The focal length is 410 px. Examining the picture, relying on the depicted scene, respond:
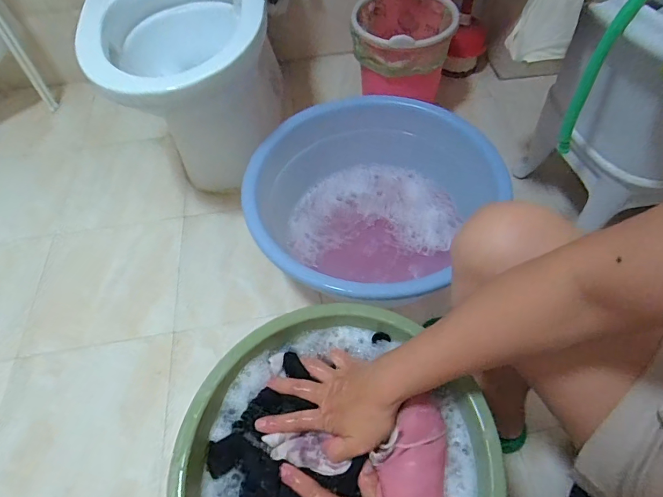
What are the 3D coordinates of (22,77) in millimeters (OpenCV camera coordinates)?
(-836, -467, 1150)

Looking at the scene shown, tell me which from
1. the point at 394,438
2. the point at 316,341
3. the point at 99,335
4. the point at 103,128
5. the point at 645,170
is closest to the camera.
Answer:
the point at 394,438

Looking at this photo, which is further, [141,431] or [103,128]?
[103,128]

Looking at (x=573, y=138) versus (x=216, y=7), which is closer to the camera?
(x=573, y=138)

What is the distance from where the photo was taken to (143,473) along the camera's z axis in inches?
28.00

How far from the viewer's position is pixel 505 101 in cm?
117.3

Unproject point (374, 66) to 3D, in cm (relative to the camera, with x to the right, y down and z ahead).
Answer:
(10.9, -45.2, 99.4)

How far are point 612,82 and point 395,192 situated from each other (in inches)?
18.91

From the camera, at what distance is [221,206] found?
1016 millimetres

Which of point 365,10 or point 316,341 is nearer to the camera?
point 316,341

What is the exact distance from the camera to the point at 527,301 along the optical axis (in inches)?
12.94

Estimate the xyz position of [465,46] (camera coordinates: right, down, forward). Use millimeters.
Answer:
(423, -635, 1236)

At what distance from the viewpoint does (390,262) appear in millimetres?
880

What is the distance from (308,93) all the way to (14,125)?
0.841m

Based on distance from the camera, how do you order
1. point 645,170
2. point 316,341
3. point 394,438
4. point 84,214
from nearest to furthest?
point 394,438 < point 316,341 < point 645,170 < point 84,214

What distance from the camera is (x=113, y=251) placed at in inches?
38.79

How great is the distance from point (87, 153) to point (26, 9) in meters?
0.405

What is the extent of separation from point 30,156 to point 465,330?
4.155 ft

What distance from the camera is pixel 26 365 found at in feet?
2.732

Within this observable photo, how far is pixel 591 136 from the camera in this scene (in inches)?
27.08

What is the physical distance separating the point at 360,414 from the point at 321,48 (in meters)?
1.144

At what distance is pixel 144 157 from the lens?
1.093m

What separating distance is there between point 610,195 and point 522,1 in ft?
2.069
